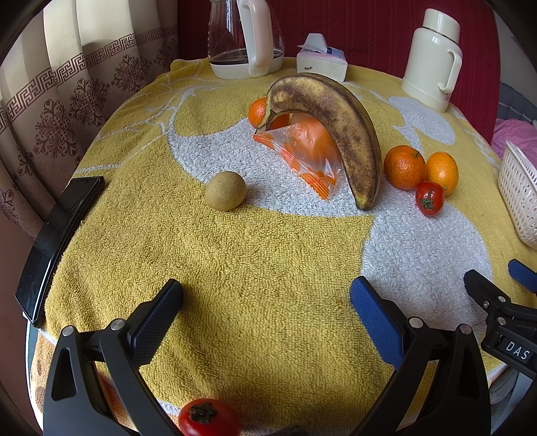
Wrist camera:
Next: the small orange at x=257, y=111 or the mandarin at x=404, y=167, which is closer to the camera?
the mandarin

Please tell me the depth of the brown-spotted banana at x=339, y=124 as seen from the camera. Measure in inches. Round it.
It's about 4 inches away.

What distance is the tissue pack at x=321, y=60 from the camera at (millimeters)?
The depth is 280 millimeters.

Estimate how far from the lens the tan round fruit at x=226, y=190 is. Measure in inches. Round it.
Around 5 inches.

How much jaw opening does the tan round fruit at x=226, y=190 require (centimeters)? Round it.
roughly 3 centimeters

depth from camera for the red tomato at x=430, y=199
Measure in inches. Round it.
About 5 inches.

